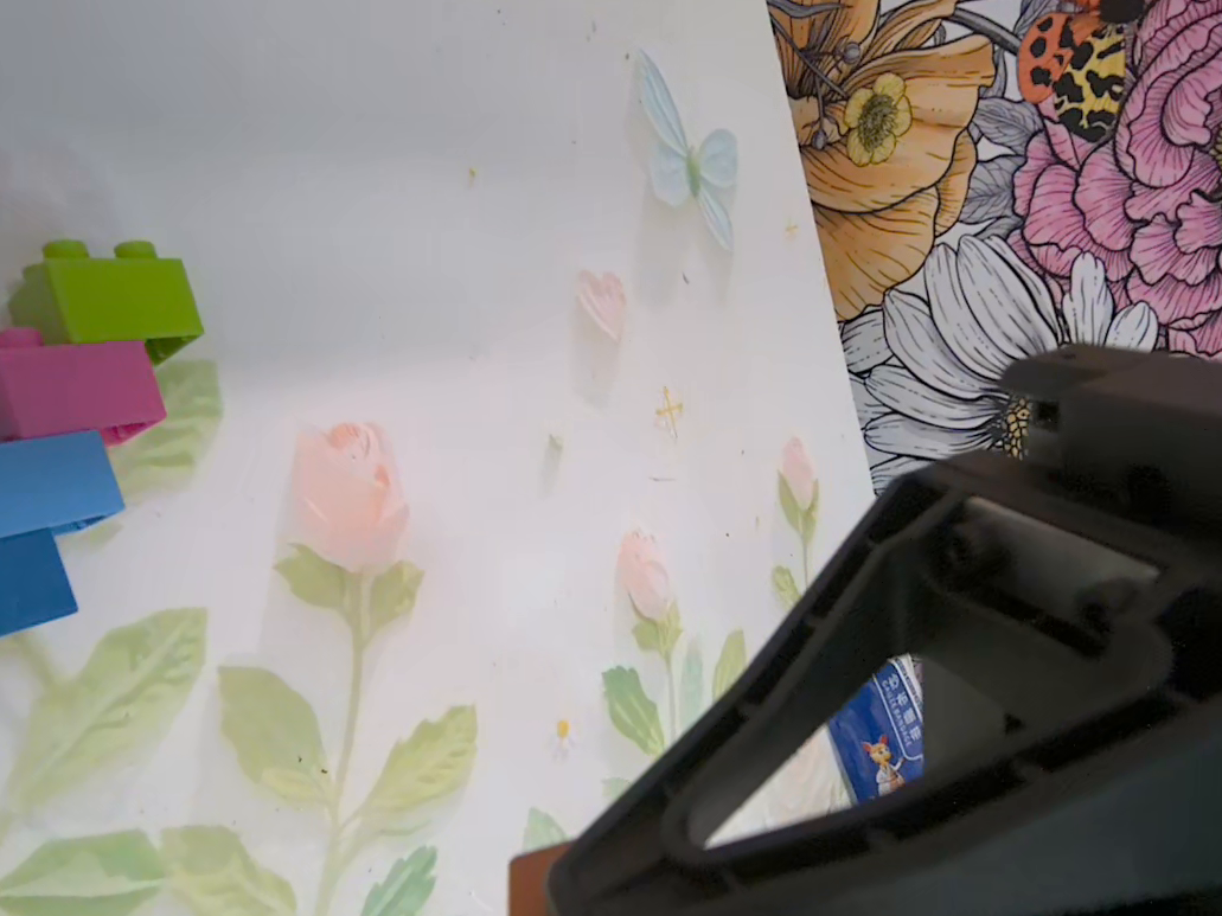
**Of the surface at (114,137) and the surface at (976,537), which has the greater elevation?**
the surface at (976,537)

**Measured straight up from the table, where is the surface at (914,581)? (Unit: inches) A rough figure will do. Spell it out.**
eight inches

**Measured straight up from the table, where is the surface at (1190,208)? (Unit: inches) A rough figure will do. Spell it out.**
nine inches

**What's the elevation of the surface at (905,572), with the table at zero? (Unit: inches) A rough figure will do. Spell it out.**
eight inches

